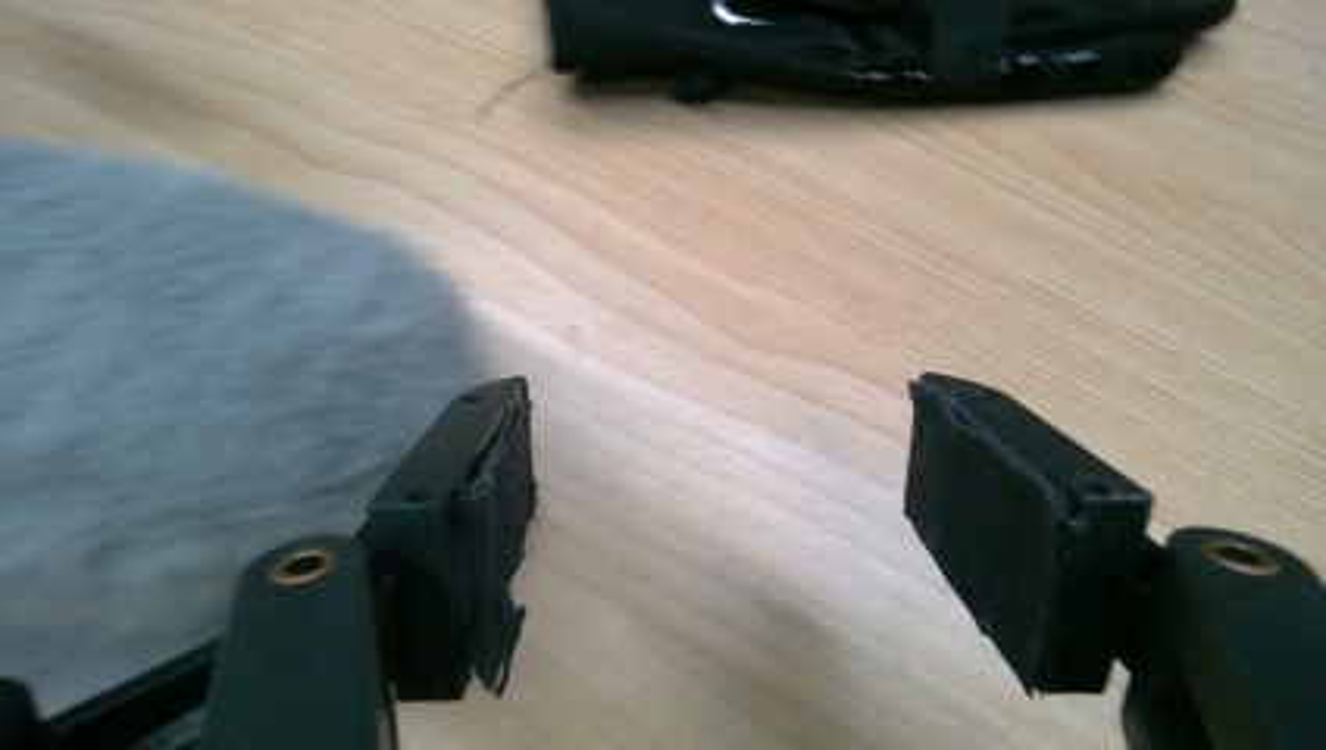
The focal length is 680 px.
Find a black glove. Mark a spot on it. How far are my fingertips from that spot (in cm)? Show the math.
Where the fingertips would meet: pixel (715, 414), depth: about 11.2 cm
Black glove: pixel (870, 48), depth: about 21.0 cm
Forward = object depth - fingertip depth = 21.0 - 11.2 = 9.8 cm
Right of the fingertips: about 5.6 cm
Down from the fingertips: about -10.8 cm
Straight-line distance = sqrt(forward^2 + right^2 + down^2) = sqrt(9.8^2 + 5.6^2 + (-10.8)^2) = 15.6 cm
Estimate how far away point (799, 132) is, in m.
0.202
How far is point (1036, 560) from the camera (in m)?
0.071
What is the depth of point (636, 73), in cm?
20.9
